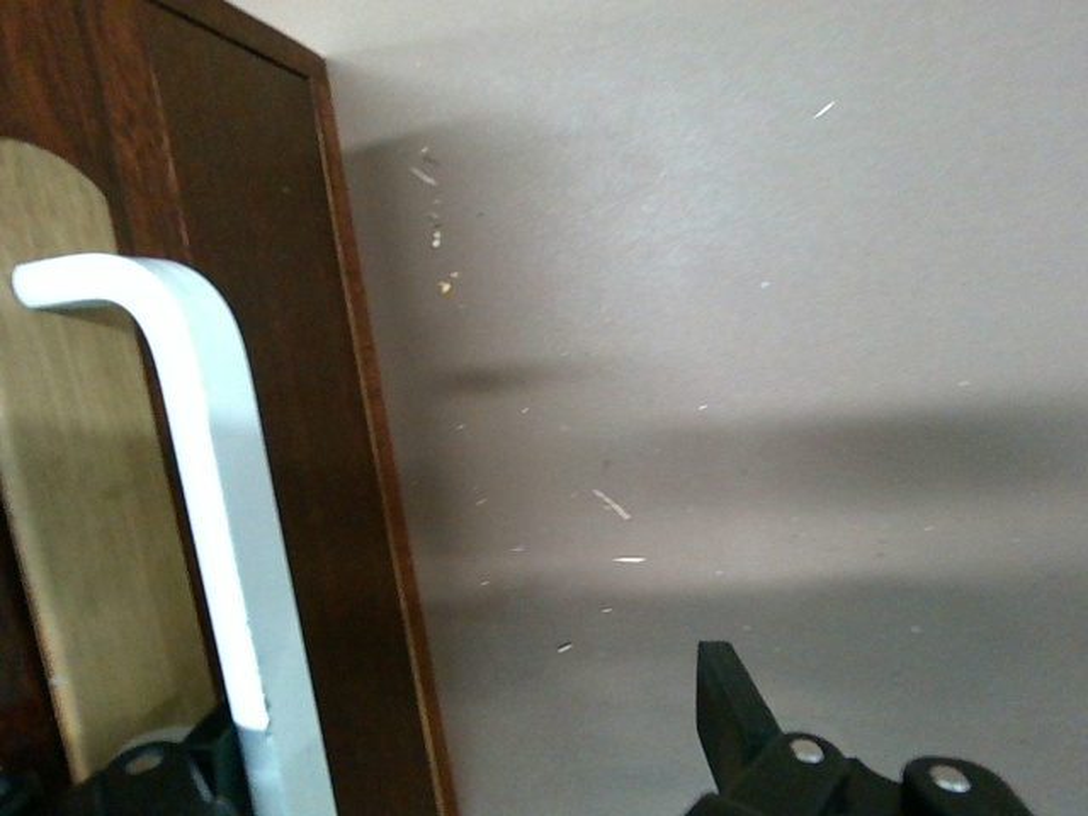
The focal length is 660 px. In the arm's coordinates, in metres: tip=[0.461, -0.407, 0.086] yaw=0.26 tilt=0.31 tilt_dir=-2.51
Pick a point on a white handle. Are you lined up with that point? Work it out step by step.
White handle: at (221, 510)
Where the gripper would land: (591, 530)
Error right in the image ~ -0.030 m
Error up in the image ~ 0.057 m
Image right, in the arm's axes = (cos(yaw), sin(yaw)) = (cos(0.26), sin(0.26)) = (0.966, 0.257)
Image up, in the arm's axes = (-sin(yaw), cos(yaw)) = (-0.257, 0.966)
Move = error right * image right + error up * image up = -0.030 * (0.966, 0.257) + 0.057 * (-0.257, 0.966) = (-0.044, 0.047) m
Target = tip + move = (0.461, -0.407) + (-0.044, 0.047) = (0.417, -0.360) m
Length of the move = sqrt((-0.044)**2 + 0.047**2) = 0.064 m
Lined up (within 0.02 m)? 0.064 >= 0.02, so no
